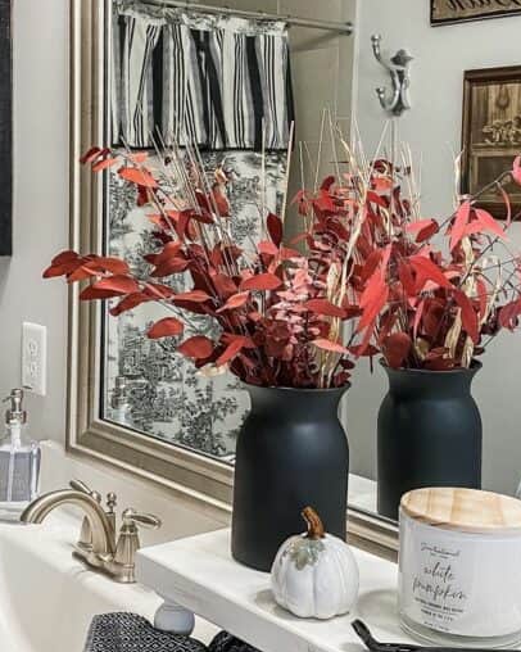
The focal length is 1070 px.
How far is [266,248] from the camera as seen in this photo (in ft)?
3.40

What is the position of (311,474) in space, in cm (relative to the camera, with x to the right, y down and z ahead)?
(5, 14, 105)

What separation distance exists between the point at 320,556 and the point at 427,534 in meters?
0.11

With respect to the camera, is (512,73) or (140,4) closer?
(512,73)

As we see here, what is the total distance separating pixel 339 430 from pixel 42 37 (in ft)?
3.26

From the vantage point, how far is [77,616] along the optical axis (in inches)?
56.1

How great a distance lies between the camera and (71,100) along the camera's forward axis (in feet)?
5.52

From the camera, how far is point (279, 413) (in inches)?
41.4

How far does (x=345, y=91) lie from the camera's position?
1237 millimetres

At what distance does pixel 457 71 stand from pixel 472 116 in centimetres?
5

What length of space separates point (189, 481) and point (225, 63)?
0.58 meters

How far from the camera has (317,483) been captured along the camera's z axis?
1053 millimetres

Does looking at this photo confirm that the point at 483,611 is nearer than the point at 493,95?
Yes

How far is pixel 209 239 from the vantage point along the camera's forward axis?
1.22 m

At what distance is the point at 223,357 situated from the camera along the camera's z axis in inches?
39.0

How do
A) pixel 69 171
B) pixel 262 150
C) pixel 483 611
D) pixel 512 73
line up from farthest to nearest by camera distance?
pixel 69 171, pixel 262 150, pixel 512 73, pixel 483 611

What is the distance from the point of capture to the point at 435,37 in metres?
1.14

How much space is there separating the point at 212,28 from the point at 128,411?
1.92 feet

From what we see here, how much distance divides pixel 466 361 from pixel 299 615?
30cm

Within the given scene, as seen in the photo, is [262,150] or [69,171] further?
[69,171]

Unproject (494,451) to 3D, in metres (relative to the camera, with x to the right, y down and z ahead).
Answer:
(0.24, 0.13, 1.11)

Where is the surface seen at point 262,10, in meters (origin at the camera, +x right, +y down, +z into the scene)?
(0.00, -0.40, 1.36)

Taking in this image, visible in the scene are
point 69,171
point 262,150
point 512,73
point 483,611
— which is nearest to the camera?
point 483,611
